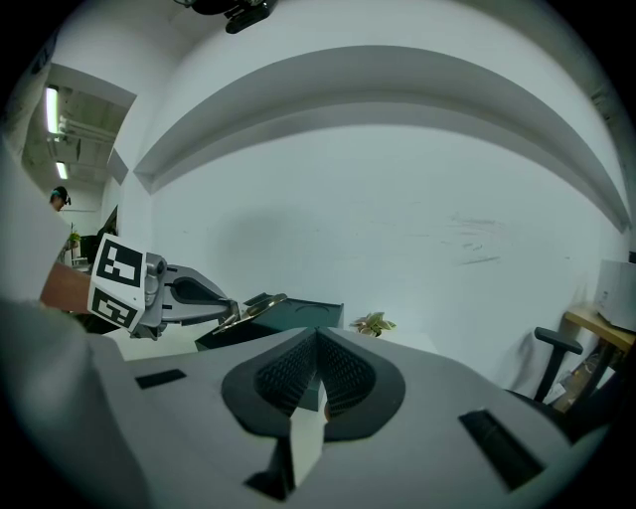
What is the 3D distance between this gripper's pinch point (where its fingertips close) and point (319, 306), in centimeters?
28.0

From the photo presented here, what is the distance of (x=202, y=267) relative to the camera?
52.4cm

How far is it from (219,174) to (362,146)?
0.508 metres

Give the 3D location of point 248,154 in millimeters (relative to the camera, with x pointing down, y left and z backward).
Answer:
(-337, 231, -430)

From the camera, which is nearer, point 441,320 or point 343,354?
point 343,354

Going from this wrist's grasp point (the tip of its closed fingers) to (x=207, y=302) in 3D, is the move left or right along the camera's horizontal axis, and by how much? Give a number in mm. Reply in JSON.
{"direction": "left", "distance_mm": 153}

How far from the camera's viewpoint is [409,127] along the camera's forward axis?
299 mm

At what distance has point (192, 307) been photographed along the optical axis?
0.163m

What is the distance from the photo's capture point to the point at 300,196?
15.47 inches

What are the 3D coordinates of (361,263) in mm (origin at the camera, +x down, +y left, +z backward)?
(26, -111, -365)

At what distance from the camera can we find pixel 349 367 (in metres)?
0.065

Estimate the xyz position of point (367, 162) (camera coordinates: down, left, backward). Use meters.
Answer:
(-0.235, -0.130, -0.341)

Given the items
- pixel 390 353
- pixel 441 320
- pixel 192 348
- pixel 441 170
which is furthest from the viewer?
pixel 441 320

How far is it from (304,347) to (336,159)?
0.420 m

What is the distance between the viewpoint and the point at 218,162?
1.540 ft

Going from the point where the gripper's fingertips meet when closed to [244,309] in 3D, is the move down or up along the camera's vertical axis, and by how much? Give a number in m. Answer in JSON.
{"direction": "down", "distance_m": 0.036}

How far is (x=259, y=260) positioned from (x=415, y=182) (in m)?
0.485

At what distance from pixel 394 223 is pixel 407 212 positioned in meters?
0.045

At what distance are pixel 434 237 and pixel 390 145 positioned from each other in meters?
0.263

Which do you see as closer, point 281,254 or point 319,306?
point 319,306

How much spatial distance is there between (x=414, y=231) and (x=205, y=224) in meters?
0.703

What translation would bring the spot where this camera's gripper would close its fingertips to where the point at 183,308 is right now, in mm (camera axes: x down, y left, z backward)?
(20, 170, -47)

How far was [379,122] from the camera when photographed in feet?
1.048

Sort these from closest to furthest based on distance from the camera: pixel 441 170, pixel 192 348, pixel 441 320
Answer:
pixel 192 348, pixel 441 170, pixel 441 320

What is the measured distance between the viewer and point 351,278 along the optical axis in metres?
0.373

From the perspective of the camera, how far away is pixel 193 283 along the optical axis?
0.623ft
